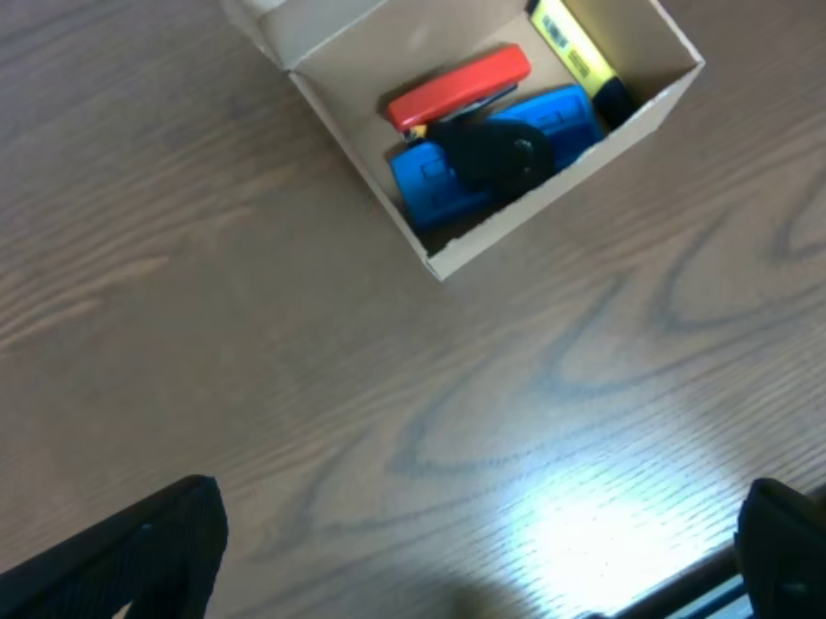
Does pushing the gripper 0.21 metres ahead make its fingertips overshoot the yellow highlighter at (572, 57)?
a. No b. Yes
a
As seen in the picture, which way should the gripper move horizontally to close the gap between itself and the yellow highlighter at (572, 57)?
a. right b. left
a
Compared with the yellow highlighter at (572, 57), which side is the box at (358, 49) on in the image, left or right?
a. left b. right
a
